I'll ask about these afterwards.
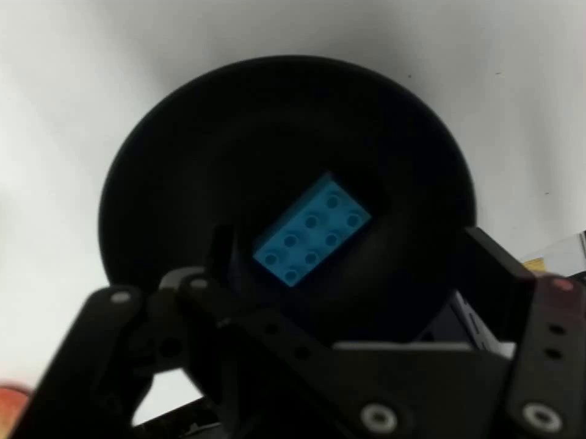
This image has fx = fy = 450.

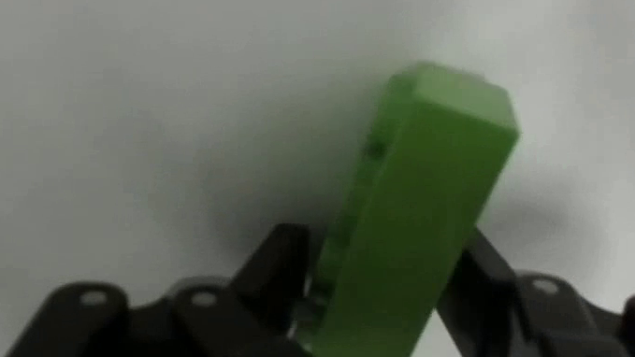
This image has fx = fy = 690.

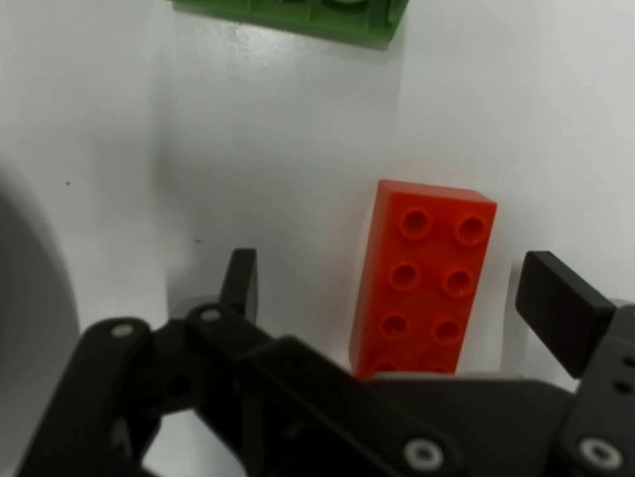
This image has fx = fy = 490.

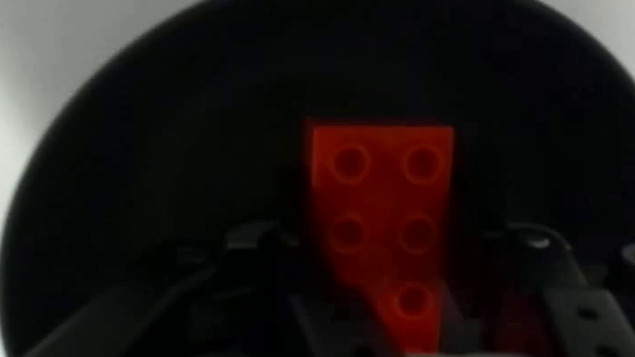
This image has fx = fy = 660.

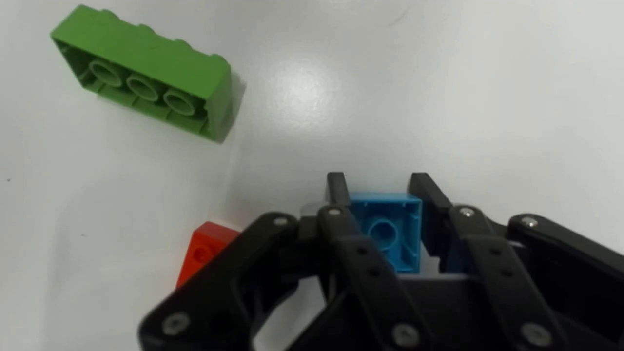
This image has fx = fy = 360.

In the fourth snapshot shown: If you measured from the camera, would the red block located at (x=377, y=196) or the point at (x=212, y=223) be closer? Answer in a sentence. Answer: It looks like the red block located at (x=377, y=196) is nearer.
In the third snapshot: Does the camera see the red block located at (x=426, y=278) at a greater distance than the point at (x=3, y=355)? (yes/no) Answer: No.
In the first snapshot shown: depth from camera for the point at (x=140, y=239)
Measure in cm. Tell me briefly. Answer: 21.9 cm.
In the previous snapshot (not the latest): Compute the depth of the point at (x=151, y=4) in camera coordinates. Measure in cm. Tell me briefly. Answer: Close to 18.6 cm.
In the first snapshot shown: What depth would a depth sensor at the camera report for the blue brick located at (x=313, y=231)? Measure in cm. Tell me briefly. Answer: Roughly 23.2 cm from the viewpoint.
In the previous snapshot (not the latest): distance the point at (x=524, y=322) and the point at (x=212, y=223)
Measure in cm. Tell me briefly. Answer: Roughly 11.7 cm in a straight line.
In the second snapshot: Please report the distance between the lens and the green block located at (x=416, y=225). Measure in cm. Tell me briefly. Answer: 13.7 cm.
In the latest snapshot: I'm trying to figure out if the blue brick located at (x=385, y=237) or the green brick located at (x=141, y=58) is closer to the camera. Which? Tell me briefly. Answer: The green brick, I think.
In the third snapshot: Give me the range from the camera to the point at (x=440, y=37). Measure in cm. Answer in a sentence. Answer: It's 14.3 cm away.
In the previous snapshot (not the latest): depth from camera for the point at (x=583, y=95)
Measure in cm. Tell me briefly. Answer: Roughly 17.4 cm from the viewpoint.
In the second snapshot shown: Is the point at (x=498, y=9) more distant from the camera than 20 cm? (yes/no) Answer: No.
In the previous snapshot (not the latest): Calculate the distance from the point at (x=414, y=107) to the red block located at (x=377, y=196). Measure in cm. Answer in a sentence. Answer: They're about 5.2 cm apart.
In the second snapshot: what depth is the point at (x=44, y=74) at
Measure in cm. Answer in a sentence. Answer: Its depth is about 11.7 cm.
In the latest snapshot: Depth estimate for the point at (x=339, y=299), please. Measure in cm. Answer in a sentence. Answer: It's roughly 8.8 cm from the lens.
